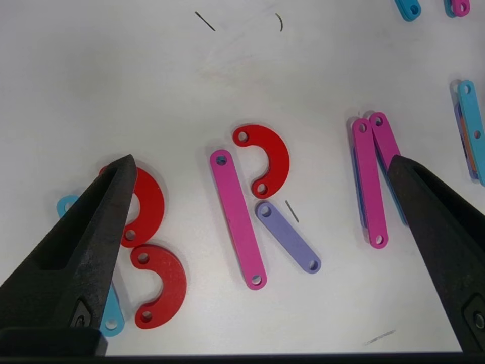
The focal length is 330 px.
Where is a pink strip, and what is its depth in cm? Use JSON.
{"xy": [225, 175], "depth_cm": 28.7}
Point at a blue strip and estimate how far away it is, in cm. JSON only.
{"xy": [468, 99], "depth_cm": 35.0}
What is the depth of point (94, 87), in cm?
27.0
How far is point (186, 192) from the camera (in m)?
0.29
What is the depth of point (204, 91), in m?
0.29
